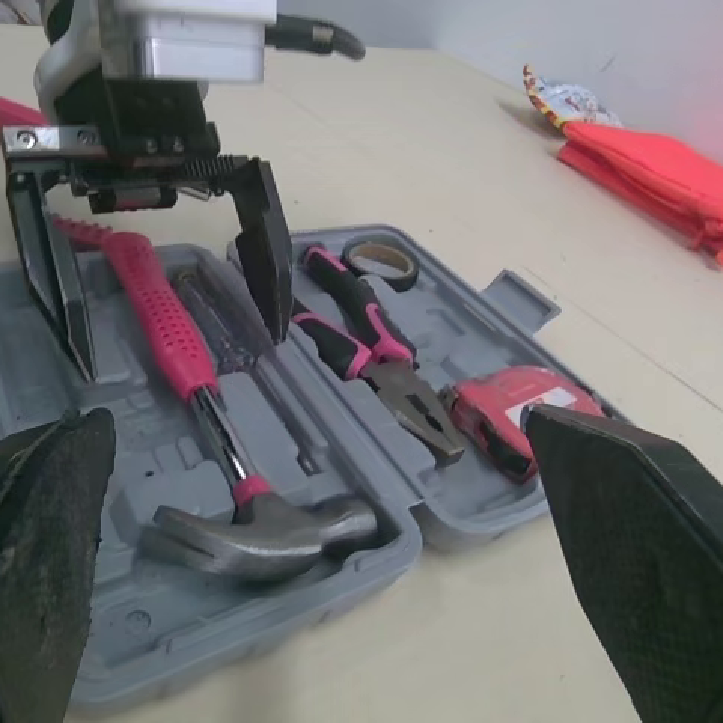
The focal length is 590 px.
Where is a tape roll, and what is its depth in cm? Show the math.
Location: (380, 259)
Edge pixels: (345, 247), (416, 275)
Size in pixels = √((416 - 345)² + (275 - 247)²) = 76 px
Real size ≈ 4.3 cm
Depth = focal length × real size / size in pixels = 590 × 4.3 / 76 = 33.4 cm
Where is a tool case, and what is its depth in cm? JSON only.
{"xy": [169, 624], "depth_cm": 16.5}
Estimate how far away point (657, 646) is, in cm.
6.5
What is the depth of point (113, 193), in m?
0.220
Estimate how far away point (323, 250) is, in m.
0.324
